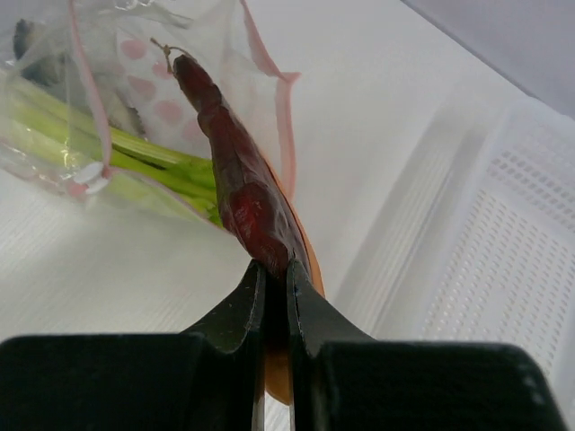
Prompt: How much more distant from the viewpoint is the surface at (443,115) than the surface at (186,319)? Round it. Say it as you would aloud.
Response: six inches

Prompt: what depth is the surface at (412,329) at
Round it. Say it as you would aloud.
Response: fourteen inches

Prompt: Now determine: the surface at (206,34) or the surface at (170,318), which is farther from the camera?
Response: the surface at (206,34)

Prompt: Tell me how far it is between the surface at (273,113) and the surface at (196,164). Round it. Say it as you would aloud.
Response: five inches

